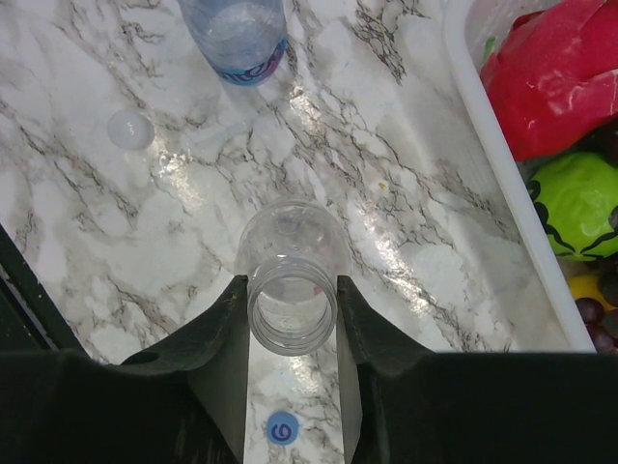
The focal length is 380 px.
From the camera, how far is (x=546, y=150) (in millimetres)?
260

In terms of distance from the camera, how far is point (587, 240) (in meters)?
0.258

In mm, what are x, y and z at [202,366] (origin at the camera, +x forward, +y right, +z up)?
(74, -21, -26)

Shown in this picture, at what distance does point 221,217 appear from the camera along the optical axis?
34.2 centimetres

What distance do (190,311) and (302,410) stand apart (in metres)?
0.145

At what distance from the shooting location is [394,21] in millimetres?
316

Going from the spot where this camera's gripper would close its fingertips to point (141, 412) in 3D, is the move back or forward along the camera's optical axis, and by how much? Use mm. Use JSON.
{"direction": "back", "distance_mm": 97}

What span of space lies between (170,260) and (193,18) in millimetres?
206

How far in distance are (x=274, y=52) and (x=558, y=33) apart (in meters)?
0.184

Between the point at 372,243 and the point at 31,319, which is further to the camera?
the point at 31,319

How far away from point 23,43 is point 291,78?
0.231 metres

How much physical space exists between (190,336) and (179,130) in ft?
0.929

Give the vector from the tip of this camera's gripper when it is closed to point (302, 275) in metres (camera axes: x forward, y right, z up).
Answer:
(-0.010, 0.003, 0.004)

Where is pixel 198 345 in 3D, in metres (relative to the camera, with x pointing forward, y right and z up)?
(0.082, -0.025, -0.024)

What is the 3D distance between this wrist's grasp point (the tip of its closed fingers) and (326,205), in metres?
0.196

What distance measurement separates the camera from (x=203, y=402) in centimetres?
7.5

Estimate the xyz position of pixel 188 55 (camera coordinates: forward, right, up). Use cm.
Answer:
(32.2, -10.5, 15.2)

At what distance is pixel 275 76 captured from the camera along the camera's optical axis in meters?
0.324

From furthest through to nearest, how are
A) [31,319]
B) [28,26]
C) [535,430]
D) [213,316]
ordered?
[31,319]
[28,26]
[213,316]
[535,430]

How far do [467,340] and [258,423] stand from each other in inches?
8.62

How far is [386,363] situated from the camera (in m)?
0.066

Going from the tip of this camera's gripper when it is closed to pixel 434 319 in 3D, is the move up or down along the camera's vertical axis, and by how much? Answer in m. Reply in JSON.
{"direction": "down", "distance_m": 0.060}

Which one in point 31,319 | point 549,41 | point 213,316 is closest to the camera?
point 213,316

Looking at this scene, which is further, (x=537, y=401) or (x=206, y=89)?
(x=206, y=89)

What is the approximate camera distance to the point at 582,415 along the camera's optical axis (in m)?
0.030

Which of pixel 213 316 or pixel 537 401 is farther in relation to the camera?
pixel 213 316

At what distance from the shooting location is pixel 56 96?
0.328 meters
